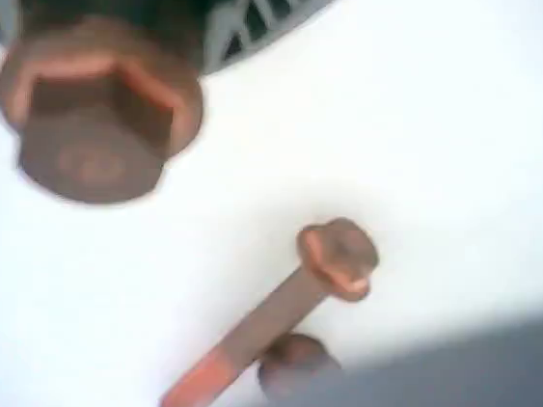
If I'm looking through this camera, how far away is the surface at column 252, row 368? Report lengths in centimetres.
19

Find the depth of the surface at column 184, row 350. Report lengths in centimetres.
20

distance camera the surface at column 113, row 383
Report lengths in centimetres.
19

From where this photo was taken, how far away is the surface at column 232, row 387? Report lengths in centimetres.
19

depth of the surface at column 221, row 384
Report lengths in centimetres.
19

please estimate depth for the surface at column 157, row 355
Report lengths in centimetres.
19

